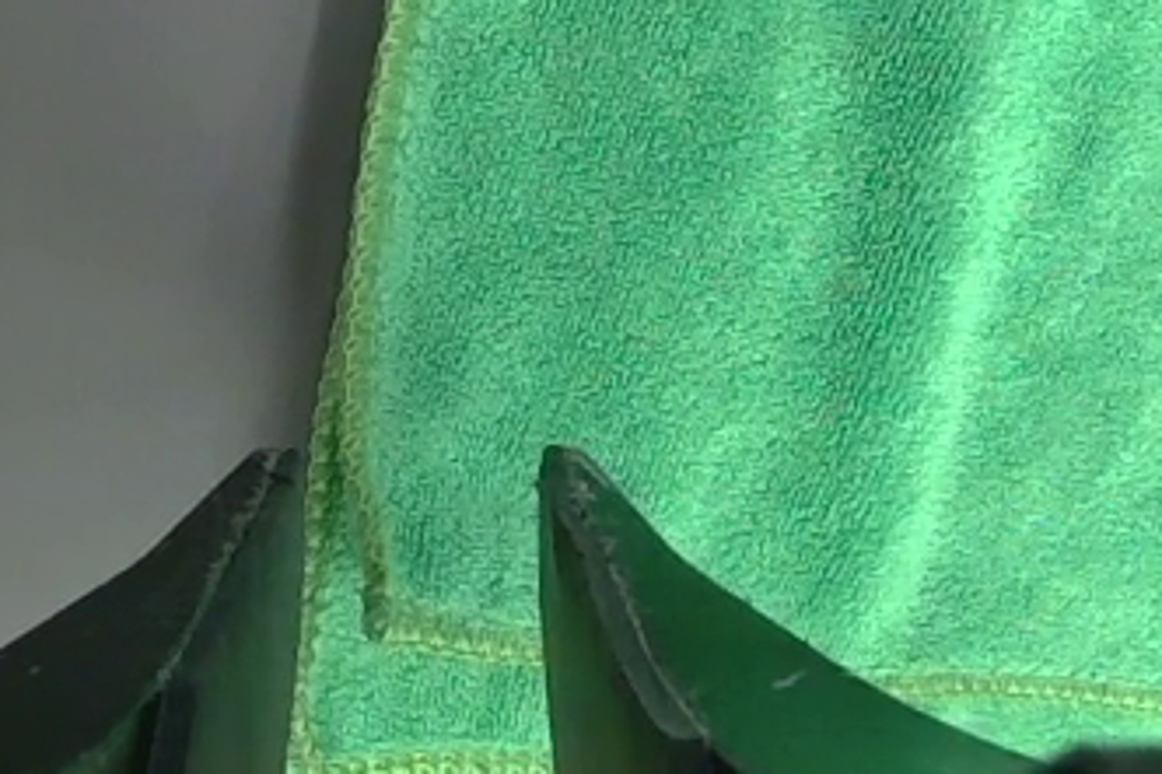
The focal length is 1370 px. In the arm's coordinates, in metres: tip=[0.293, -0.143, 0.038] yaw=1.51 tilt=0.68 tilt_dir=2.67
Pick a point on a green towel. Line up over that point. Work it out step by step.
Green towel: pixel (936, 131)
Going straight down, the gripper lands at: (365, 423)
Error right in the image ≈ 0.077 m
Error up in the image ≈ 0.033 m
Image right, in the arm's axes = (cos(yaw), sin(yaw)) = (cos(1.51), sin(1.51)) = (0.061, 0.998)
Image up, in the arm's axes = (-sin(yaw), cos(yaw)) = (-0.998, 0.061)
Move = error right × image right + error up × image up = 0.077 × (0.061, 0.998) + 0.033 × (-0.998, 0.061) = (-0.028, 0.079) m
New position = tip + move = (0.293, -0.143) + (-0.028, 0.079) = (0.265, -0.064) m
Distance to move = √((-0.028)² + 0.079²) = 0.084 m
Lined up to begin with (within 0.02 m)? 0.084 ≥ 0.02, so no
